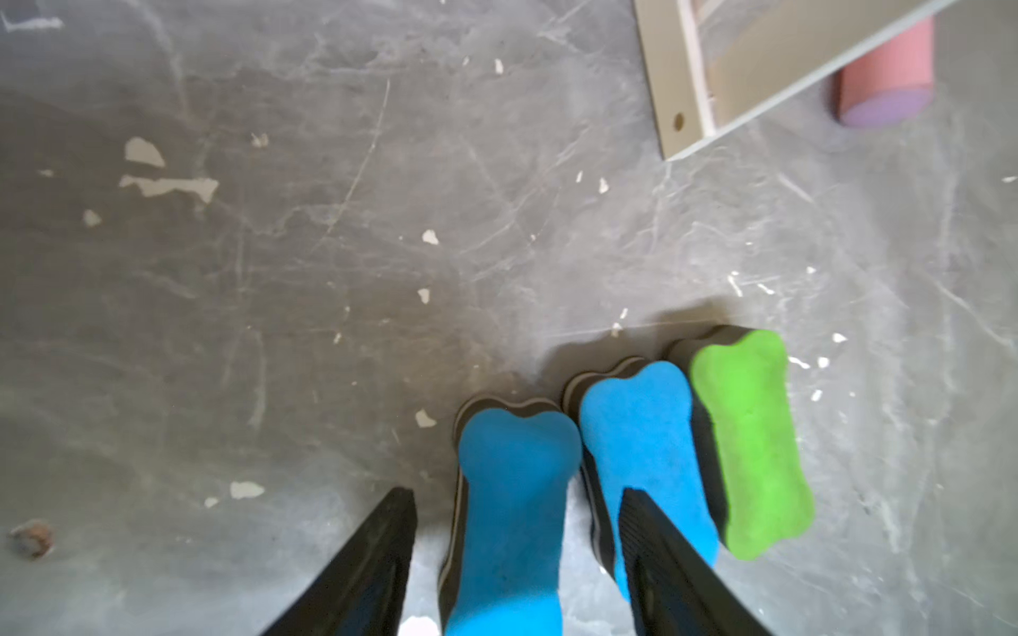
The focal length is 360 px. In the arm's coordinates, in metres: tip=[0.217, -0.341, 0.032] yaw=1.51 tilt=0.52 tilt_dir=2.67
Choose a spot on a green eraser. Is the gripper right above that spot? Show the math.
Green eraser: pixel (749, 435)
Going straight down, the gripper lands at: (505, 493)
Error right in the image: about 0.084 m
Error up in the image: about 0.009 m
Image right, in the arm's axes = (cos(yaw), sin(yaw)) = (cos(1.51), sin(1.51)) = (0.061, 0.998)
Image up, in the arm's axes = (-sin(yaw), cos(yaw)) = (-0.998, 0.061)
Move = error right * image right + error up * image up = 0.084 * (0.061, 0.998) + 0.009 * (-0.998, 0.061) = (-0.004, 0.084) m
Target = tip + move = (0.217, -0.341) + (-0.004, 0.084) = (0.213, -0.257) m
Length of the move = sqrt((-0.004)^2 + 0.084^2) = 0.084 m
Lined up (within 0.02 m)? 0.084 >= 0.02, so no
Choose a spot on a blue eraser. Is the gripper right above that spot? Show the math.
Blue eraser: pixel (517, 440)
Going straight down, the gripper lands at: (505, 493)
Error right in the image: about 0.003 m
Error up in the image: about 0.014 m
Image right, in the arm's axes = (cos(yaw), sin(yaw)) = (cos(1.51), sin(1.51)) = (0.061, 0.998)
Image up, in the arm's axes = (-sin(yaw), cos(yaw)) = (-0.998, 0.061)
Move = error right * image right + error up * image up = 0.003 * (0.061, 0.998) + 0.014 * (-0.998, 0.061) = (-0.014, 0.004) m
Target = tip + move = (0.217, -0.341) + (-0.014, 0.004) = (0.203, -0.337) m
Length of the move = sqrt((-0.014)^2 + 0.004^2) = 0.015 m
Lined up (within 0.02 m)? 0.015 < 0.02, so yes
